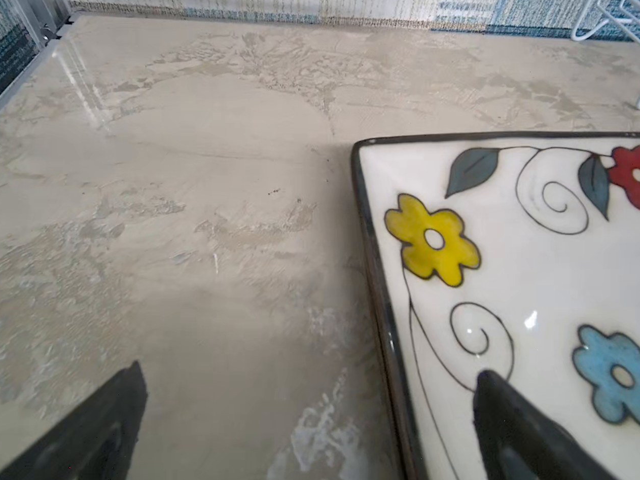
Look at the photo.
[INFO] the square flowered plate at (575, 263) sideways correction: Right by 0.13 meters
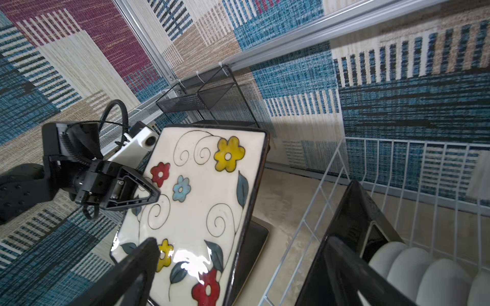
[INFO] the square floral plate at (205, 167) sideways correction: Left by 0.06 meters
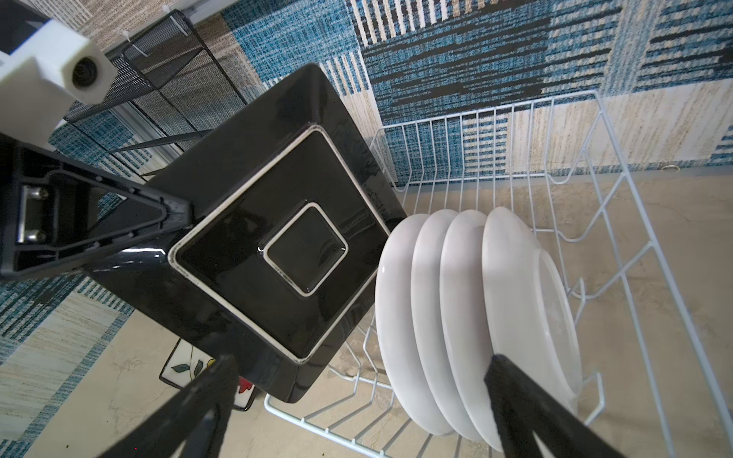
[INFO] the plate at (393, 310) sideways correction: Right by 0.02 meters
